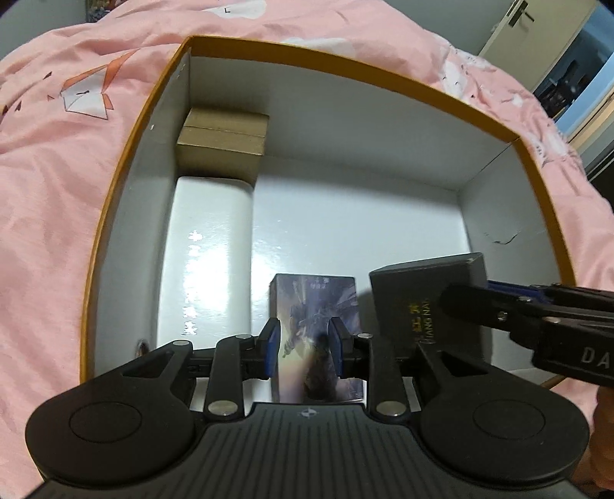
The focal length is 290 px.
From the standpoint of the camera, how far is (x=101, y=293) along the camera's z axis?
77 mm

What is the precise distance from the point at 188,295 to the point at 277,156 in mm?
147

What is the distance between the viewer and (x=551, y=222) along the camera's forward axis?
179mm

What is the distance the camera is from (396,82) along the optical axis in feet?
0.560

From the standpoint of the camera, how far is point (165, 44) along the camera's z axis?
8.65 inches

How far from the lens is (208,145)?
0.544 feet

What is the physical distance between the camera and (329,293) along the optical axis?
0.602 ft

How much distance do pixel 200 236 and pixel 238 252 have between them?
27 millimetres

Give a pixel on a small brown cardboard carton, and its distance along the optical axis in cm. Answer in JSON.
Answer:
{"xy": [222, 143], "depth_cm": 16.9}

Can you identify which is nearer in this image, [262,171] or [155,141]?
[155,141]

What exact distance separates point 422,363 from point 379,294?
0.102 m

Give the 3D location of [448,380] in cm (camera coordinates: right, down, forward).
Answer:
(3.8, 3.3, 6.6)

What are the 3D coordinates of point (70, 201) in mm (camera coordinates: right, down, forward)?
(-166, -39, 146)

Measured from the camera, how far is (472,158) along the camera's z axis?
0.241 metres

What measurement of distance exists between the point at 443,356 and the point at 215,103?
205 millimetres

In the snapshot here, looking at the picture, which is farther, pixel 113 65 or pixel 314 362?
pixel 113 65

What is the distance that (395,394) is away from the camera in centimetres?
6.5
